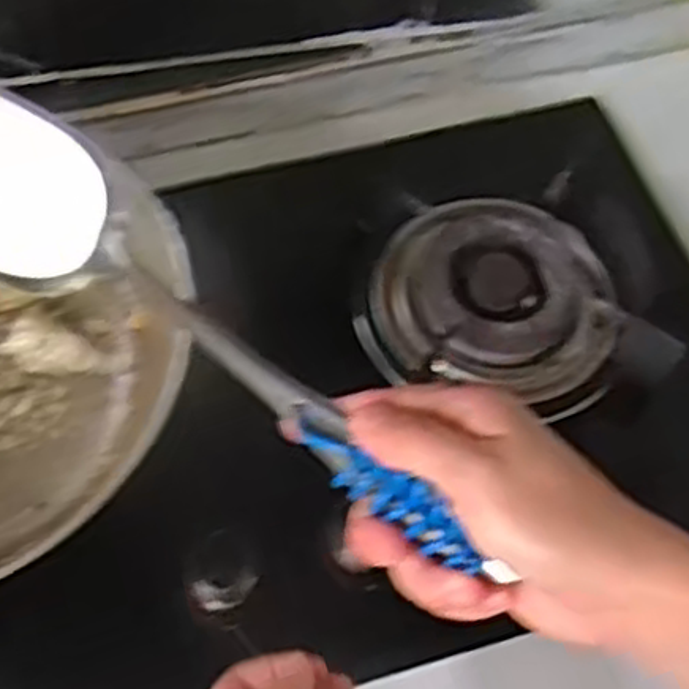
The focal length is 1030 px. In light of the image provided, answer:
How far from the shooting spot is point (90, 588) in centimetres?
75.6

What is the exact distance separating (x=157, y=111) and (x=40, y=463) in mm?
320

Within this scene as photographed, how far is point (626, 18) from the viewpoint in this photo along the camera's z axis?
92.8 cm

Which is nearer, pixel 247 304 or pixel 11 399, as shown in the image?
pixel 11 399

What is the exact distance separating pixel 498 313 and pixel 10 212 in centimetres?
37.0

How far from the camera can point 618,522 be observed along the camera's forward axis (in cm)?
35.5

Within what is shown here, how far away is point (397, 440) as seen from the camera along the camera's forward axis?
1.257ft

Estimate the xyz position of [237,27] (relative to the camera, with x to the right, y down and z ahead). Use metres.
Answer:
(-0.085, -0.252, 0.801)

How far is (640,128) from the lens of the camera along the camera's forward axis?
0.857 metres

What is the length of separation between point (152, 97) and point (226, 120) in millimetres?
64

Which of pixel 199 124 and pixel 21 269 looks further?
pixel 199 124

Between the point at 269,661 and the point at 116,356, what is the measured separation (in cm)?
23.3

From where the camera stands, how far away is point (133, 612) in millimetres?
766

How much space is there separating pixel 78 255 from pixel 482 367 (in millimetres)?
323

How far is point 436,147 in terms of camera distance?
30.66 inches

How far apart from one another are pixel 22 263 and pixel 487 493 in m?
0.271

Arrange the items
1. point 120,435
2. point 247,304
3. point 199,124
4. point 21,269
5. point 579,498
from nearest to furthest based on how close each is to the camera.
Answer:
point 579,498
point 21,269
point 120,435
point 247,304
point 199,124

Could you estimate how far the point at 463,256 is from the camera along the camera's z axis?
75.9 centimetres

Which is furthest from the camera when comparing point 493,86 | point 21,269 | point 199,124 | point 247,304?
point 493,86

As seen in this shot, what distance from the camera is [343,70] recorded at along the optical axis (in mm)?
836

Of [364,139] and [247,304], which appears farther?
[364,139]

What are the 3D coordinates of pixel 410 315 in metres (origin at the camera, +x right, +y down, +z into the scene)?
(0.048, -0.022, 0.756)

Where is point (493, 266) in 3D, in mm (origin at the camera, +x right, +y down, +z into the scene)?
(110, -58, 758)
